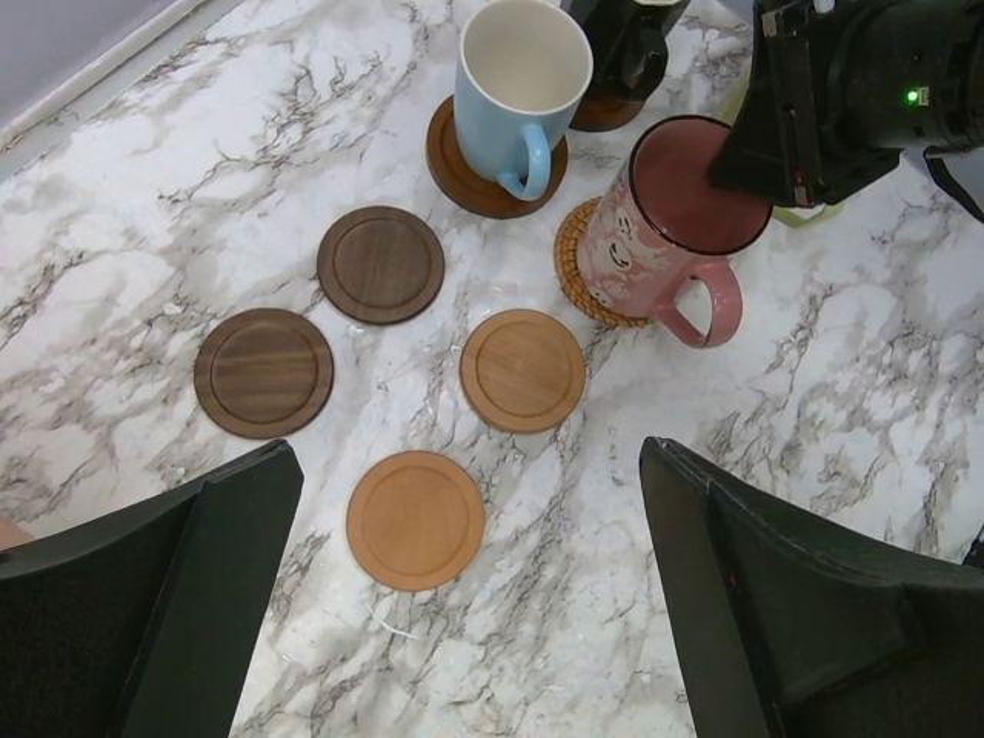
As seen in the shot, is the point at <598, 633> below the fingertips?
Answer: yes
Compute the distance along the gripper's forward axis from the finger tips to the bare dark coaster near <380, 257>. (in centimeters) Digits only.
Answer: 26.1
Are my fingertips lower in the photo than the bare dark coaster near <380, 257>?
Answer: yes
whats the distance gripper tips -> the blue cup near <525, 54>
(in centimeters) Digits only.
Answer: 34.9
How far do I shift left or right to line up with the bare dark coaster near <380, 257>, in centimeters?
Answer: left 7.4
